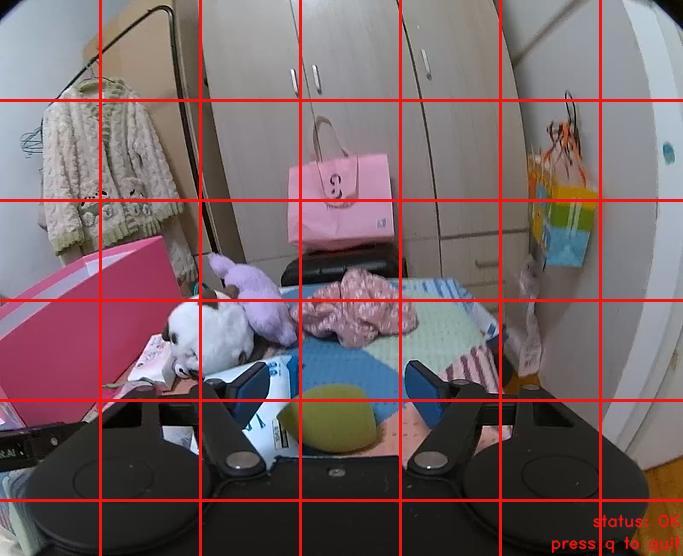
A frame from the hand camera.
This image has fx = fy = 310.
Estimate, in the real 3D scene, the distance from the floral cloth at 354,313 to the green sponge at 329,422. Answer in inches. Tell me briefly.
About 4.8 inches apart.

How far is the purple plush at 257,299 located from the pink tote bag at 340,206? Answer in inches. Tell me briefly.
They're about 27.1 inches apart.

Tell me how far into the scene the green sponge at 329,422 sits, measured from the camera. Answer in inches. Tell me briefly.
Somewhere near 6.4 inches.

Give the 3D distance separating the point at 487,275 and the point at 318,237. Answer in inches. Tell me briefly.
Approximately 24.8 inches.

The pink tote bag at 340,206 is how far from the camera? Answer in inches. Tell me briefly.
Maybe 35.7 inches.

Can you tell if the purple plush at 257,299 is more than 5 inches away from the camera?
yes

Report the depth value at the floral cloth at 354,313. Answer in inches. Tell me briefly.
Depth: 10.7 inches.

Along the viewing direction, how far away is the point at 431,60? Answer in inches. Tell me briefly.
It's about 30.7 inches away.

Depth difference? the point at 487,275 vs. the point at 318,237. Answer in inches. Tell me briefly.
5.8 inches behind.

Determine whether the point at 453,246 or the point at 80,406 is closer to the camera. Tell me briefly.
The point at 80,406 is closest.

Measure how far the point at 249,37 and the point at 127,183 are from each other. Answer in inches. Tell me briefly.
Around 26.8 inches, point to point.

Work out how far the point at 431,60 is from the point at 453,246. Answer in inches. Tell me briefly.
It comes to 25.5 inches.

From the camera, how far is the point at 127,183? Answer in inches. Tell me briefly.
Its depth is about 36.6 inches.

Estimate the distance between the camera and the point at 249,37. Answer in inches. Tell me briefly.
It's roughly 31.4 inches from the lens.

